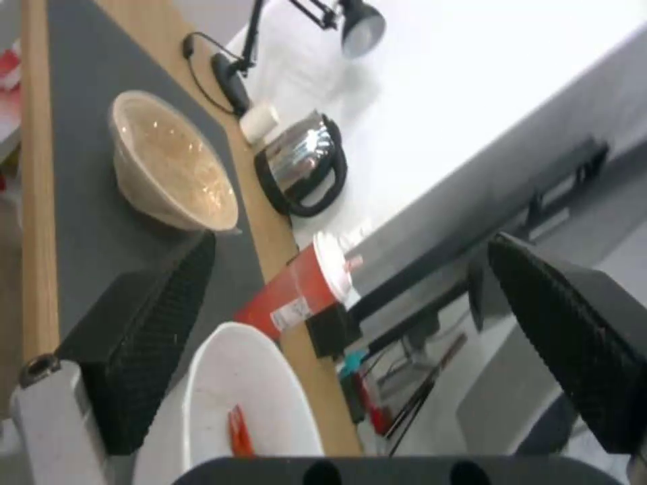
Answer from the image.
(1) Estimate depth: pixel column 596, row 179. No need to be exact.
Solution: 31 inches.
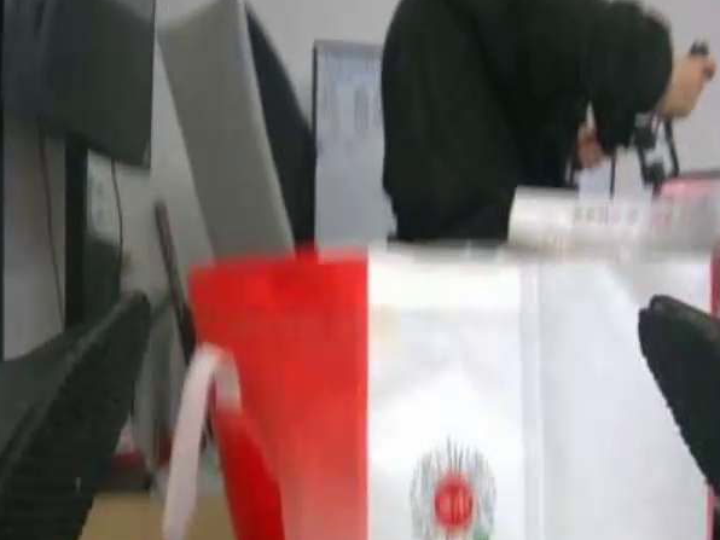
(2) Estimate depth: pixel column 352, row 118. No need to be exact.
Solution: 106 inches.
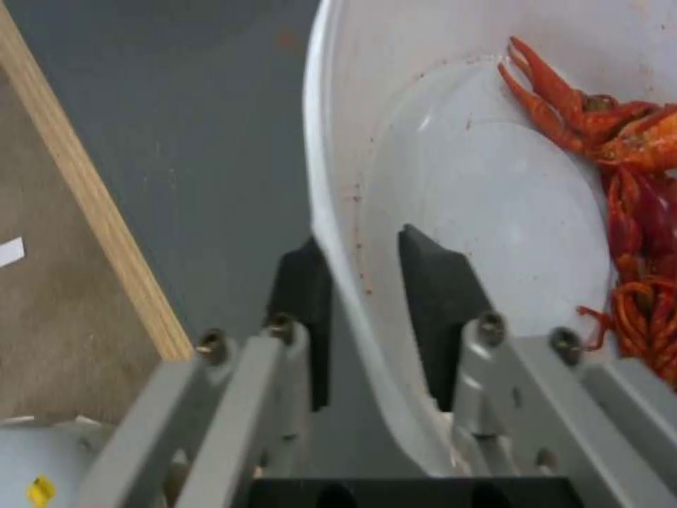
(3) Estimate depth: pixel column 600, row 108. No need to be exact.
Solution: 7 inches.
